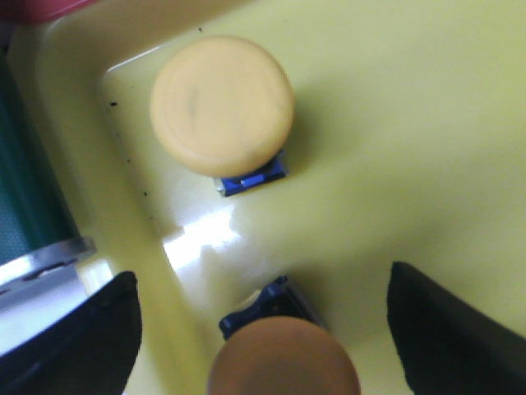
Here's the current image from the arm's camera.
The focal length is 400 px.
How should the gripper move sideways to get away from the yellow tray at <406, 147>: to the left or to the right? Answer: Left.
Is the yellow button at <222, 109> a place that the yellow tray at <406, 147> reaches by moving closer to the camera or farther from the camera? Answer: Closer.
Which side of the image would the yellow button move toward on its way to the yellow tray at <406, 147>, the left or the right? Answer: Right.
